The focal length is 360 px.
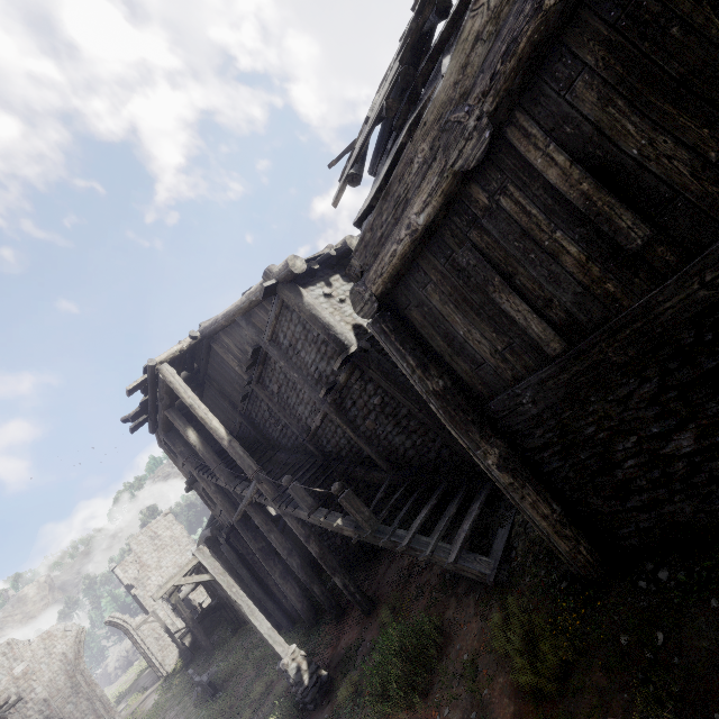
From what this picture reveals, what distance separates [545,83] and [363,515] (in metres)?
8.16

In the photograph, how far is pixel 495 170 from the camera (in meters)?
3.64

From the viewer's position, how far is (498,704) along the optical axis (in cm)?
467

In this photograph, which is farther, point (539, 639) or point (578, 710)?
point (539, 639)

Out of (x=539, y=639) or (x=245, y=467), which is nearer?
(x=539, y=639)

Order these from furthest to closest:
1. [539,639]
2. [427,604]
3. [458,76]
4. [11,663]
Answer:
[11,663] > [427,604] > [539,639] > [458,76]

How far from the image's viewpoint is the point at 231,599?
31.3 ft

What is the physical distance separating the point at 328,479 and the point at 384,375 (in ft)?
19.3

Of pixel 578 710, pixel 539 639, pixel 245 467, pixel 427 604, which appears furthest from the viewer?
pixel 245 467

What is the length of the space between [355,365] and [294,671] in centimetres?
779

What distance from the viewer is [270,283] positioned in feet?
31.2

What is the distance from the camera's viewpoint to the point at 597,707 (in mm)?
3648

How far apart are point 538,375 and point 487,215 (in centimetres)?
192

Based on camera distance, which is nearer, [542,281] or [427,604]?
[542,281]

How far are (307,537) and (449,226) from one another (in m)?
9.95

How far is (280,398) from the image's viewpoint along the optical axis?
1270 cm

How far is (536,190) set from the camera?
3488 mm

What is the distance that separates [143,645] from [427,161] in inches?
1623

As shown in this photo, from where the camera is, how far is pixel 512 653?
15.8 ft

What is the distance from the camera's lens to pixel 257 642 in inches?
719

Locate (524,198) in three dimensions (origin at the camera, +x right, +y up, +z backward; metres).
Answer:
(1.64, 1.61, -3.58)

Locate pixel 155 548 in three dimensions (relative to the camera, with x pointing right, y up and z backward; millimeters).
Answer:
(-19462, -18068, -34312)

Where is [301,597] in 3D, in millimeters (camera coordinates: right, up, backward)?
(-2239, -9196, -13914)
